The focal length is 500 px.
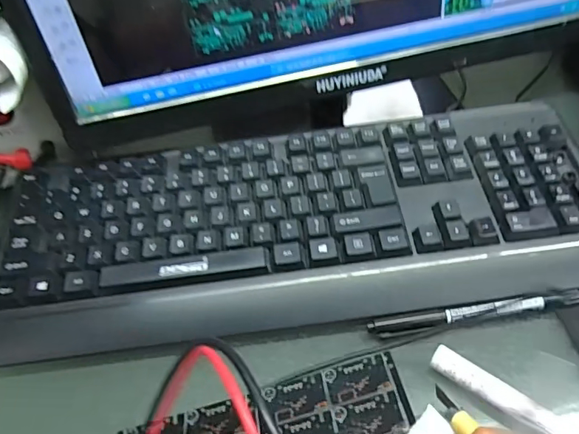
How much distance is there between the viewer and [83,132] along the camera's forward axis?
38.3 cm

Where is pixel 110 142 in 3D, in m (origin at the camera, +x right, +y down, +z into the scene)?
(-0.144, -0.060, 0.407)

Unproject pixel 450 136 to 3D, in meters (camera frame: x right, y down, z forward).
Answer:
(0.126, -0.063, 0.389)

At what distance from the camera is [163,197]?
0.378 meters

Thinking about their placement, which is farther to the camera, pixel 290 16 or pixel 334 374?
pixel 290 16

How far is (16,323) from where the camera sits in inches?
13.43

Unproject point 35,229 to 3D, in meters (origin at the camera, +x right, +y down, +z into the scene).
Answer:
(-0.185, 0.009, 0.371)

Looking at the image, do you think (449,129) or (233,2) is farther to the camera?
(449,129)

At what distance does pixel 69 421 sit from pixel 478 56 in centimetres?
50.3

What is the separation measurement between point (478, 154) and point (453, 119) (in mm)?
42

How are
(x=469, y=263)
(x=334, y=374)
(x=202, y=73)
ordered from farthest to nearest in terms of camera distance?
(x=202, y=73), (x=469, y=263), (x=334, y=374)

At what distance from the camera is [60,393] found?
0.489 metres

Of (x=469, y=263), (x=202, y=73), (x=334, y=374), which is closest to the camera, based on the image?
(x=334, y=374)

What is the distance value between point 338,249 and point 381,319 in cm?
5.4

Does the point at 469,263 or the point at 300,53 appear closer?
the point at 469,263

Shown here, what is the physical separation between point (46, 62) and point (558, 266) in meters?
0.373

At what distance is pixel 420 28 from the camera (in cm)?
38.1

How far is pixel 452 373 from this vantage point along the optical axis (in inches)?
11.61

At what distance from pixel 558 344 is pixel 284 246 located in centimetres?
18.6

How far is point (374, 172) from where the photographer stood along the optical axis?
1.229 ft

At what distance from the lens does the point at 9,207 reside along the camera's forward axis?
0.395 metres

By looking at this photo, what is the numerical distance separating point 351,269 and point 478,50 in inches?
8.41

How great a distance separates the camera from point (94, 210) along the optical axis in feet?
1.233
